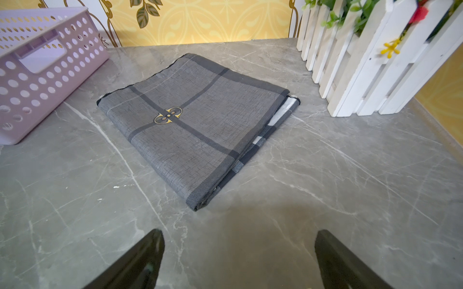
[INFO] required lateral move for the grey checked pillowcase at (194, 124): left
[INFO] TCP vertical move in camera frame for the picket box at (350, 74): up
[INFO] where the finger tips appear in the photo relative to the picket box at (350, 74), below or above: below
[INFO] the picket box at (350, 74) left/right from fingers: 0.132 m right
